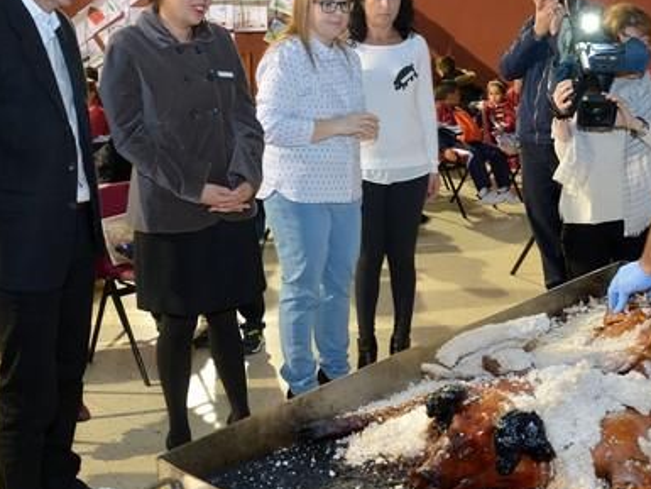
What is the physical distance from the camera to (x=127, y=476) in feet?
10.2

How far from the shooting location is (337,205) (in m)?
3.13

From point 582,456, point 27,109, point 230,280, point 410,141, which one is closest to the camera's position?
point 582,456

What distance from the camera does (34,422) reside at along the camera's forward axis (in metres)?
2.50

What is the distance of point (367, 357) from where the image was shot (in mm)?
3728

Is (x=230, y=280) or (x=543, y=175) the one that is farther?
(x=543, y=175)

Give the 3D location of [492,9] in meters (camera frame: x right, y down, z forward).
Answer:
(2.25, -3.15, 11.47)

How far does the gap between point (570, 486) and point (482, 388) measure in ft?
1.03

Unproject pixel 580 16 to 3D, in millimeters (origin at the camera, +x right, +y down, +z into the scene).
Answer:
(956, -854, 3189)

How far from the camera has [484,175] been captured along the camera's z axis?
7.27 meters

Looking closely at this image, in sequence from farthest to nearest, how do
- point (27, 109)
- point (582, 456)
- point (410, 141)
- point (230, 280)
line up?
point (410, 141), point (230, 280), point (27, 109), point (582, 456)

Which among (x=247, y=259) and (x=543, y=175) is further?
(x=543, y=175)

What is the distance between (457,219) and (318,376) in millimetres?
3868

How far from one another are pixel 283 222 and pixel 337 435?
137 cm

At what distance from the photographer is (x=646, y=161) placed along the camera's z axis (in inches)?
134

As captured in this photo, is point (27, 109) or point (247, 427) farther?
point (27, 109)

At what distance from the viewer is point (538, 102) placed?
12.5 ft

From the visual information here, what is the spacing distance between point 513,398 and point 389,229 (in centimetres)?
182

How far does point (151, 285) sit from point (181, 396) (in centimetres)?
40

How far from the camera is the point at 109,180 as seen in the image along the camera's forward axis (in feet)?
16.3

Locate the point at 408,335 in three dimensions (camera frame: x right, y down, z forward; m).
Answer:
(0.37, 0.41, 3.86)

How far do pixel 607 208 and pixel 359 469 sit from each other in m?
2.03

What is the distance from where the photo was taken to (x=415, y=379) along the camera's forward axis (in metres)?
2.14
